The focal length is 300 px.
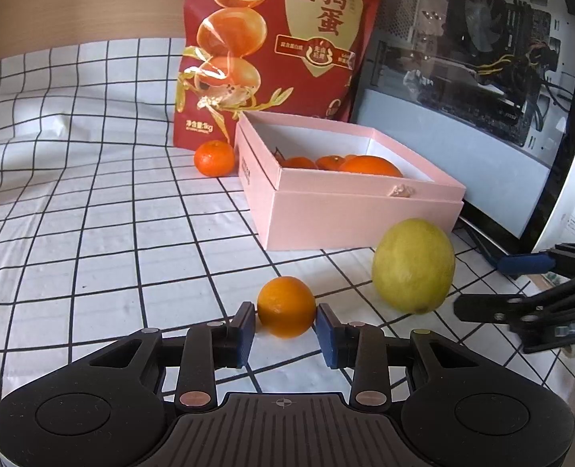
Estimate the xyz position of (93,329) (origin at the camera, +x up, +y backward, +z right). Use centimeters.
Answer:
(-5.4, -13.7, -11.0)

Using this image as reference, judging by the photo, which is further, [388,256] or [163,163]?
[163,163]

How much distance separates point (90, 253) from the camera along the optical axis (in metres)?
0.187

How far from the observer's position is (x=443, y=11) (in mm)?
269

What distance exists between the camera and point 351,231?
0.241m

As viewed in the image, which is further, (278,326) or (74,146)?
(74,146)

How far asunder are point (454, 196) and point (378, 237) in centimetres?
9.1

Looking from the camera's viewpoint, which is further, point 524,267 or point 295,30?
point 295,30

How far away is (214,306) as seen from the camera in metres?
0.173

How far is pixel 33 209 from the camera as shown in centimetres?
21.4

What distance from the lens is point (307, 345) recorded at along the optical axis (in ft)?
0.526

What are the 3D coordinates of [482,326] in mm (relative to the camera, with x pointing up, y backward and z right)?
(-73, -192, 155)

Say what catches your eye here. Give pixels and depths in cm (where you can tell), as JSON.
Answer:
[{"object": "pink box", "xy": [344, 211], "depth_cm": 22.6}, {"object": "tall red snack bag", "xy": [277, 57], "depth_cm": 32.9}, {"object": "small orange", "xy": [287, 306], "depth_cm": 14.2}, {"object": "large yellow-green fruit", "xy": [413, 265], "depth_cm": 17.1}, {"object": "loose tangerine", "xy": [214, 158], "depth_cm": 31.0}, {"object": "glass-sided computer case", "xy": [481, 81]}]

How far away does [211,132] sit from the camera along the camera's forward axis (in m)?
0.371

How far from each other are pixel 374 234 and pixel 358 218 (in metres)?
0.027

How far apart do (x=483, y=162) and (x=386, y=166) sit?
13.0 cm

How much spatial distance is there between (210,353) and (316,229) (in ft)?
0.525

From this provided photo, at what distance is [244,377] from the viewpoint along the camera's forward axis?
137 mm
